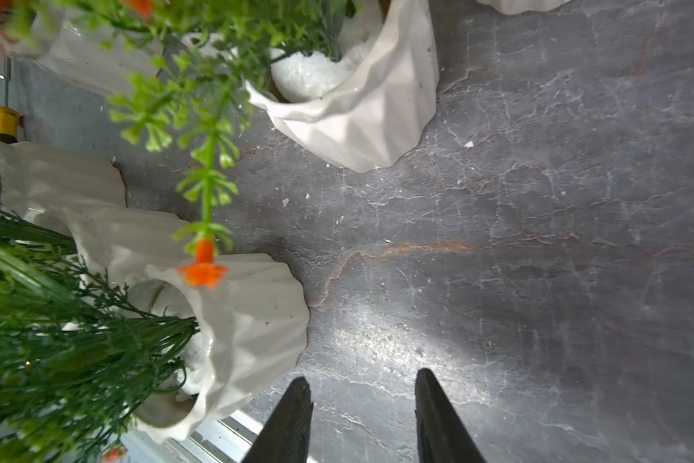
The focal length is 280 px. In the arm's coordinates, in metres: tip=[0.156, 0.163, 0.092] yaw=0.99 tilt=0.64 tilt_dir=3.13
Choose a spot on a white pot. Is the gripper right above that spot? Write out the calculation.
White pot: at (362, 125)
Where the gripper would land: (409, 336)
Error right in the picture ≈ -0.009 m
Error up in the picture ≈ 0.102 m
Picture right, in the arm's axes = (cos(yaw), sin(yaw)) = (cos(0.99), sin(0.99)) = (0.549, 0.836)
Picture up, in the arm's axes = (-sin(yaw), cos(yaw)) = (-0.836, 0.549)
Move = error right × picture right + error up × picture up = -0.009 × (0.549, 0.836) + 0.102 × (-0.836, 0.549) = (-0.090, 0.048) m
Target = tip + move = (0.156, 0.163) + (-0.090, 0.048) = (0.066, 0.211) m
Distance to move = √((-0.090)² + 0.048²) = 0.102 m
Lined up (within 0.02 m)? 0.102 ≥ 0.02, so no
